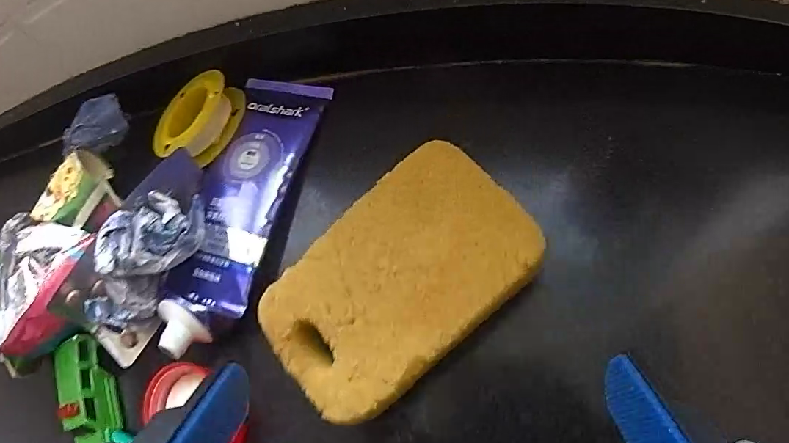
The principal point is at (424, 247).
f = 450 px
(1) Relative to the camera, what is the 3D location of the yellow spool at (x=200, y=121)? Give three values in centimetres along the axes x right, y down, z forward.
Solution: -11.4, -5.8, 20.0
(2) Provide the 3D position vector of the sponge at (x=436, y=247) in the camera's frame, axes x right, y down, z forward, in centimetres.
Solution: 0.3, 0.3, 15.8
